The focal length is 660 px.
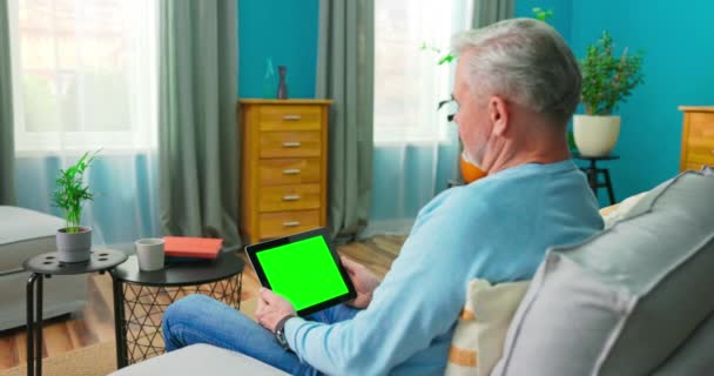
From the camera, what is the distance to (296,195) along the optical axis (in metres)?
3.88

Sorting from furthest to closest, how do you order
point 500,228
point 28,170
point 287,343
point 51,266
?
point 28,170 → point 51,266 → point 287,343 → point 500,228

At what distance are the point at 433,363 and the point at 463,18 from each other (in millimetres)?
3941

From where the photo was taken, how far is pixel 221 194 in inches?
155

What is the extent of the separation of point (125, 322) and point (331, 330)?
996mm

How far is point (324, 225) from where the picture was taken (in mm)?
4090

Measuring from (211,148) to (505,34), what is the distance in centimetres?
293

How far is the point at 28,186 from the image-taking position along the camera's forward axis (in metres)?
3.46

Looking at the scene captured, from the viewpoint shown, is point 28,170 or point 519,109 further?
point 28,170

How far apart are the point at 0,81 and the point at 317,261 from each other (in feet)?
8.05

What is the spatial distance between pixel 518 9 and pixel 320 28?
5.58 ft

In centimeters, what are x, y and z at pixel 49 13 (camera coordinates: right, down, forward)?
(-156, -89, 335)

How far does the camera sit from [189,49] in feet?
11.9

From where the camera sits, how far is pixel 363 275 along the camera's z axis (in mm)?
1484

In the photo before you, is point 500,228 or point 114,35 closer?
point 500,228

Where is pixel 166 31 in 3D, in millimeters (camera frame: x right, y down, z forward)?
(-1035, -850, 3580)

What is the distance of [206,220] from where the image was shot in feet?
12.5

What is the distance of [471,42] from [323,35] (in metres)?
3.11

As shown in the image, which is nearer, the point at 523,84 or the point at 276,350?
the point at 523,84

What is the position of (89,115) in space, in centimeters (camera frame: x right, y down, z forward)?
(-144, -39, 356)

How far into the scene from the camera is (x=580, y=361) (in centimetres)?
74

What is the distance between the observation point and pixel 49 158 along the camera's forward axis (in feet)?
11.4

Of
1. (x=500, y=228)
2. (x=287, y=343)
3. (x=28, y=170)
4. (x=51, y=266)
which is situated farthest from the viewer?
(x=28, y=170)
